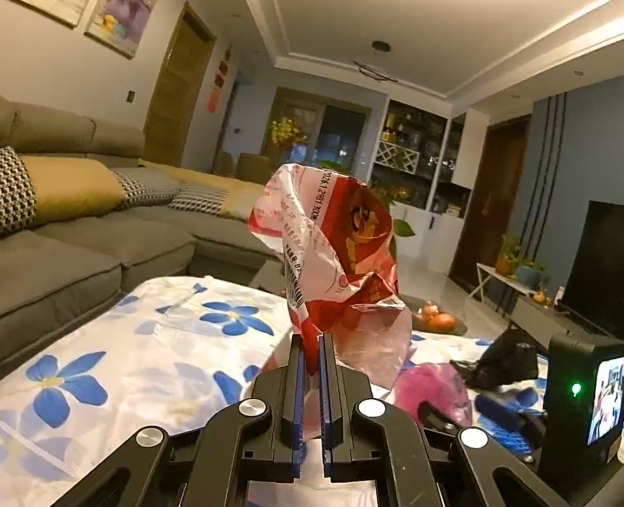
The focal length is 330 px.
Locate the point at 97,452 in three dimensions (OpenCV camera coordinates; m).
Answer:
(-0.145, 0.132, 0.156)

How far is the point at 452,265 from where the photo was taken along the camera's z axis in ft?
14.674

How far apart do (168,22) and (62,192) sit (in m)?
1.946

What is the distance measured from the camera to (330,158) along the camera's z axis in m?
5.033

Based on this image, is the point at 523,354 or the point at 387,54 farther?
the point at 387,54

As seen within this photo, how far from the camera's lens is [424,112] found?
472.7 centimetres

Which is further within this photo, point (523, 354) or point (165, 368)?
point (523, 354)

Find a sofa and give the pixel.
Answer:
(18, 244)

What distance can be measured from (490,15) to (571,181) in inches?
64.89

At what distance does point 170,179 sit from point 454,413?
91.20 inches

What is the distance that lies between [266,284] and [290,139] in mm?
3064

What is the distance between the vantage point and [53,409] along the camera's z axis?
17.1 cm

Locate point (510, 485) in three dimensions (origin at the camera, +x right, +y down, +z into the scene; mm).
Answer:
(43, 50, 48)

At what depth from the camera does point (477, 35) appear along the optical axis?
2449 millimetres

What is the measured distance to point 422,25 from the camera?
267.2cm

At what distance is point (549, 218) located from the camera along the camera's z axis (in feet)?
8.245

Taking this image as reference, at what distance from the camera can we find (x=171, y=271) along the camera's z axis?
1.353m

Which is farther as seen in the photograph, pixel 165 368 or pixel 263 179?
pixel 263 179
